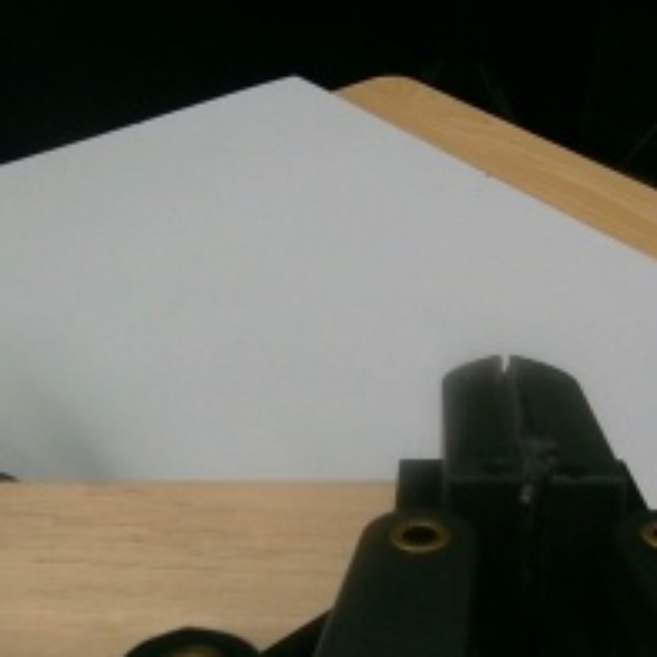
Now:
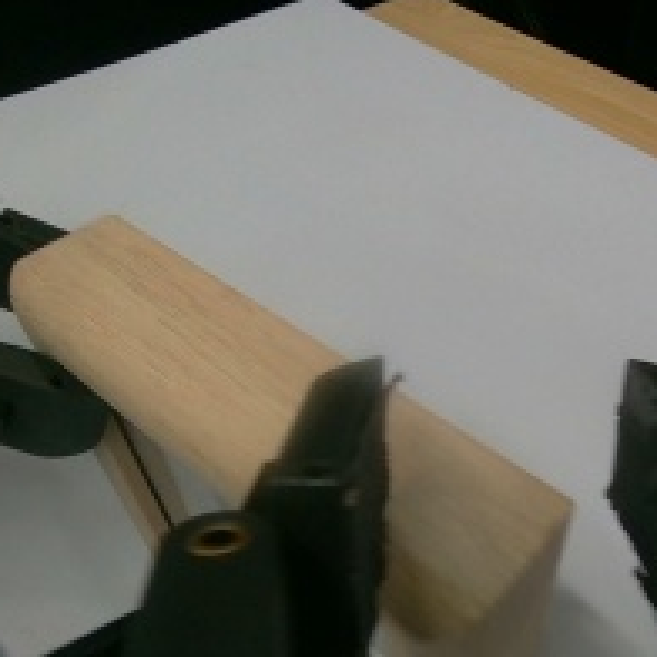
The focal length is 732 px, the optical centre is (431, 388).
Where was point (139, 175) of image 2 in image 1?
[93, 266]
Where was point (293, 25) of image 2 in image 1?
[262, 106]
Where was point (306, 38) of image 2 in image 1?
[275, 120]
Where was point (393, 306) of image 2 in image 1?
[367, 416]
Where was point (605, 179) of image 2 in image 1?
[586, 274]
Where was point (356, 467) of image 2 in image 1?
on the gripper
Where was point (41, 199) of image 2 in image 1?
out of view
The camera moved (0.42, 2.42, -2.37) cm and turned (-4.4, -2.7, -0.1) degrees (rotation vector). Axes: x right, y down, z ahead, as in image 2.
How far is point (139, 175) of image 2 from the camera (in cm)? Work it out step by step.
In image 1: (93, 266)
Lens distortion: small
Without the rotation = (93, 266) rotated by (4.4, 2.7, 0.1) degrees = (129, 210)
Shift in y = 210 - 175 = 35 px
Pixels from centre = 210 - 388 = -178 px
Depth = (focal length × move down - pixels from centre × move ahead) / shift = (732 × 2.42 - (-178) × (-2.37)) / 35 = (1771.44 - 421.86) / 35 = 1349.58 / 35 = 38.6 cm
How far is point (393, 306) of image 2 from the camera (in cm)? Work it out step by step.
In image 1: (367, 416)
Lens distortion: small
Without the rotation = (367, 416) rotated by (4.4, 2.7, 0.1) degrees = (402, 360)
Shift in y = 360 - 306 = 54 px
Pixels from centre = 360 - 388 = -28 px
Depth = (focal length × move down - pixels from centre × move ahead) / shift = (732 × 2.42 - (-28) × (-2.37)) / 54 = (1771.44 - 66.36) / 54 = 1705.08 / 54 = 31.6 cm
